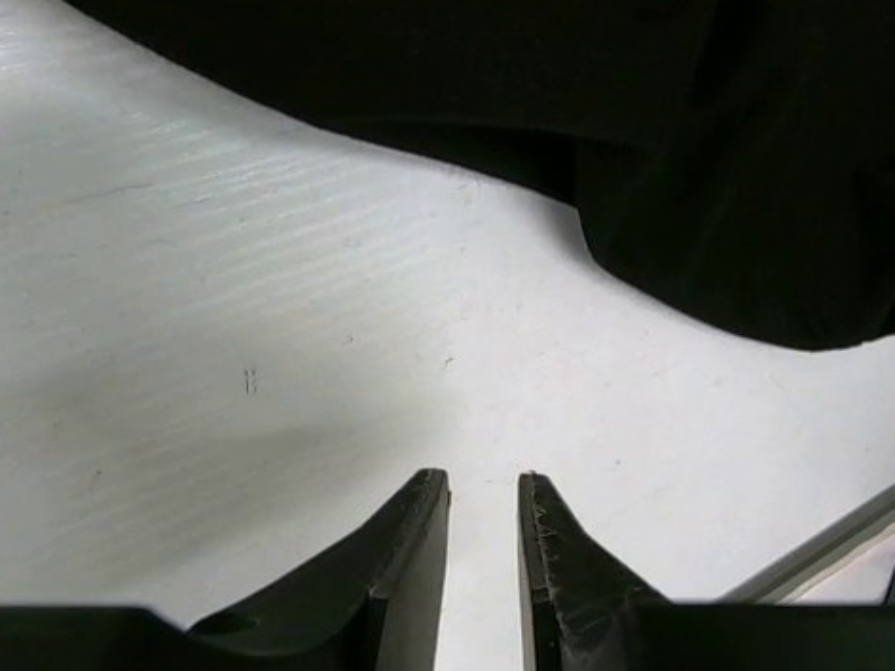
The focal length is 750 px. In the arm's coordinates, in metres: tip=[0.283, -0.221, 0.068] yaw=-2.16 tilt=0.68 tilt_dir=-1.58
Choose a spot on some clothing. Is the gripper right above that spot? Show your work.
Clothing: at (818, 143)
Going straight down, the gripper lands at: (361, 374)
Offset right in the image ≈ 0.149 m
Offset up in the image ≈ 0.044 m
Image right, in the arm's axes = (cos(yaw), sin(yaw)) = (cos(-2.16), sin(-2.16)) = (-0.556, -0.831)
Image up, in the arm's axes = (-sin(yaw), cos(yaw)) = (0.831, -0.556)
Move = offset right × image right + offset up × image up = 0.149 × (-0.556, -0.831) + 0.044 × (0.831, -0.556) = (-0.046, -0.148) m
New position = tip + move = (0.283, -0.221) + (-0.046, -0.148) = (0.237, -0.369) m
Length of the move = √((-0.046)² + (-0.148)²) = 0.155 m
Lined up (within 0.02 m)? 0.155 ≥ 0.02, so no
